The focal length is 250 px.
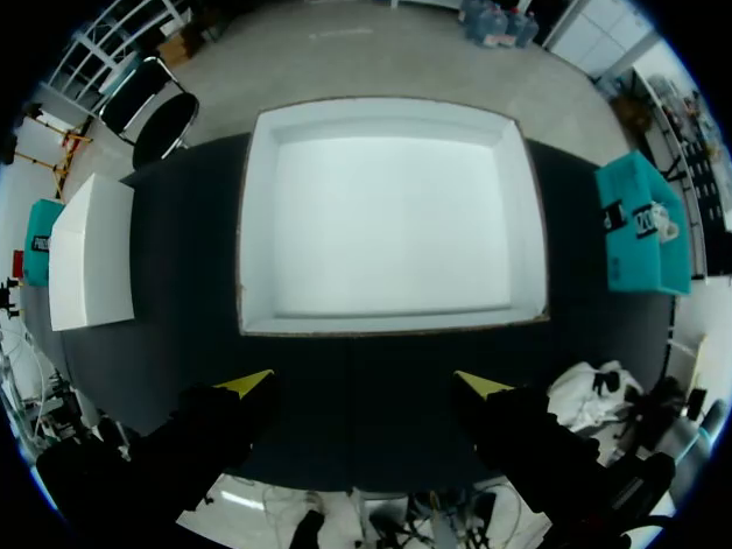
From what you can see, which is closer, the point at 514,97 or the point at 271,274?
the point at 271,274

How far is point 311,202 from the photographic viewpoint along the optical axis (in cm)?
35.2

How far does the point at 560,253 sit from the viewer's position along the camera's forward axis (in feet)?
1.147

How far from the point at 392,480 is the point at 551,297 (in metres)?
0.443

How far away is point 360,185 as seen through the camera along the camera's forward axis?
1.157 ft

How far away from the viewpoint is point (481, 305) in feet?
1.126

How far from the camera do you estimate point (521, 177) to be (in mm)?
284

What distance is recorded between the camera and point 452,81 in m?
0.646

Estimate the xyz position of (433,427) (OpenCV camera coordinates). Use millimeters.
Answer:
(111, 251, 338)

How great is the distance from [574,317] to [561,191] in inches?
9.79

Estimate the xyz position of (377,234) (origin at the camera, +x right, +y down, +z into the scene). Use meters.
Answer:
(0.016, -0.057, 0.349)

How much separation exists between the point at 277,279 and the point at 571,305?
0.523m

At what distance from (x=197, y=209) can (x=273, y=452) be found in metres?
0.460

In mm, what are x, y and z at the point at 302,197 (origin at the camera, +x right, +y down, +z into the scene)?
(-96, -117, 352)

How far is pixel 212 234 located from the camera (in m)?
0.353

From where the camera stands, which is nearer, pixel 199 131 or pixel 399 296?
pixel 399 296

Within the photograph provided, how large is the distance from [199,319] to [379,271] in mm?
313

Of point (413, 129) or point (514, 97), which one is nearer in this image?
point (413, 129)

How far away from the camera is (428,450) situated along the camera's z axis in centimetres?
33.6

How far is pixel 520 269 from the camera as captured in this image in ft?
1.028

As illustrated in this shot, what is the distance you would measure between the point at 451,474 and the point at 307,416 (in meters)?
0.302
